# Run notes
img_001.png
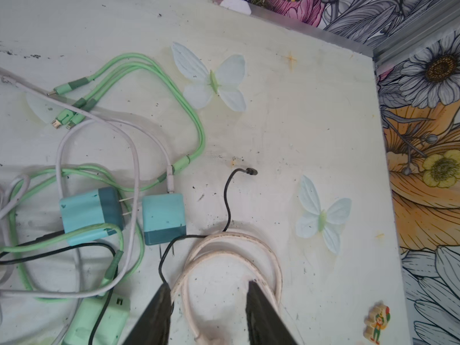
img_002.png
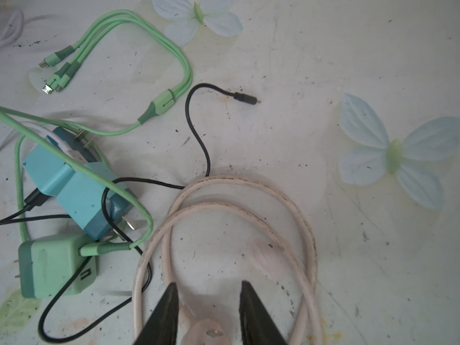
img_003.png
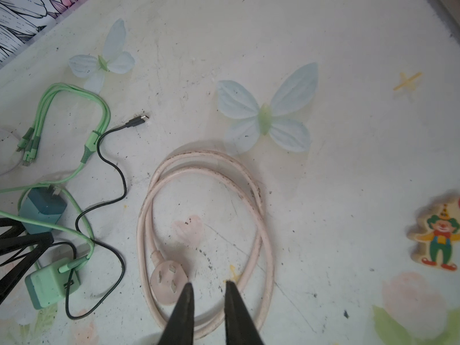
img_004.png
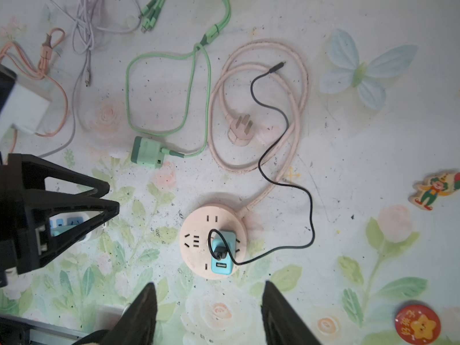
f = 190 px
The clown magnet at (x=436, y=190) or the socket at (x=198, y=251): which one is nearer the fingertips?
socket
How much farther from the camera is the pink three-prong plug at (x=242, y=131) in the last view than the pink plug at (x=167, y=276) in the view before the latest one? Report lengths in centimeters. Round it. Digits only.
8
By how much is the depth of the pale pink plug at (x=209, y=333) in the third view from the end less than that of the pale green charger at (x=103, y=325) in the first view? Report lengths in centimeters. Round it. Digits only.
2
